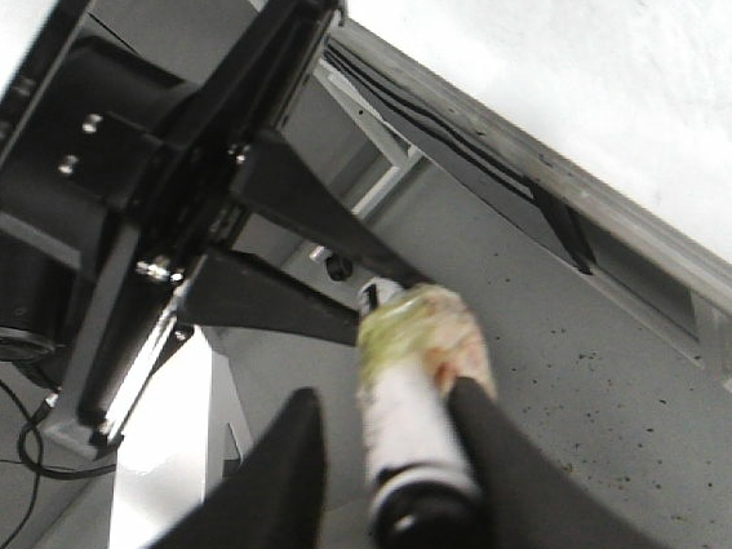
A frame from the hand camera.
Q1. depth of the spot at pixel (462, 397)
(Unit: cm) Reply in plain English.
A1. The depth is 11.4 centimetres.

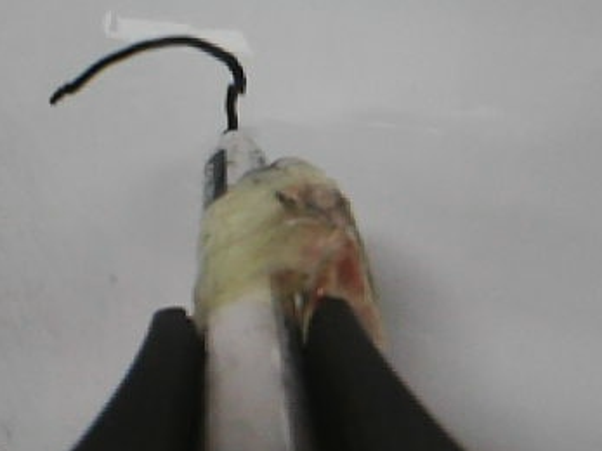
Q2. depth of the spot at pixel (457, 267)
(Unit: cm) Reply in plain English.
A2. The depth is 18.4 centimetres.

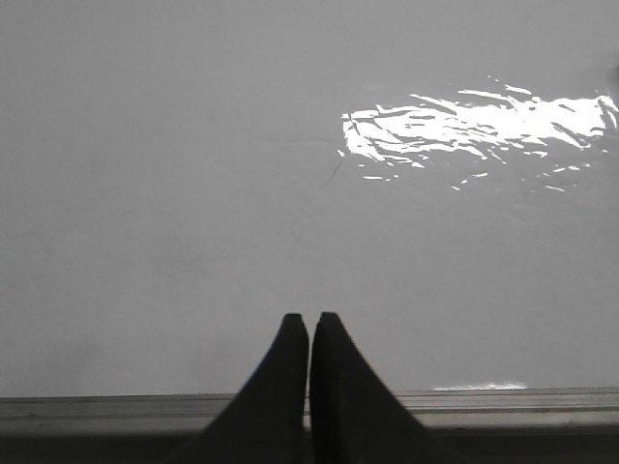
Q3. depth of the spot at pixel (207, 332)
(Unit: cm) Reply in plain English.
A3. The depth is 25.7 centimetres.

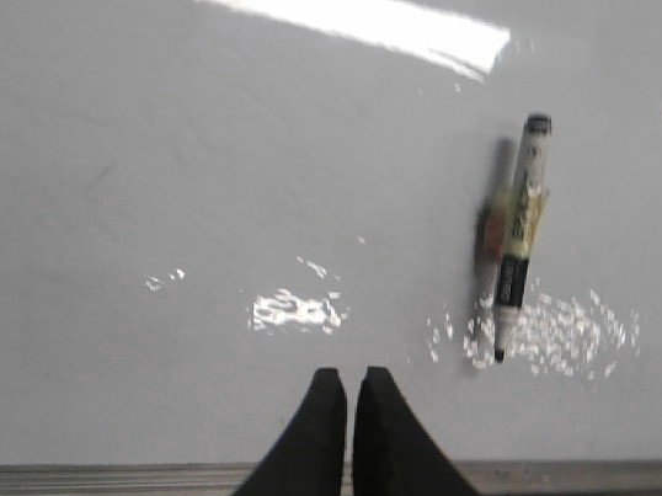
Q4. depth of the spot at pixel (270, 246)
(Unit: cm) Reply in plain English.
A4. The depth is 29.2 centimetres.

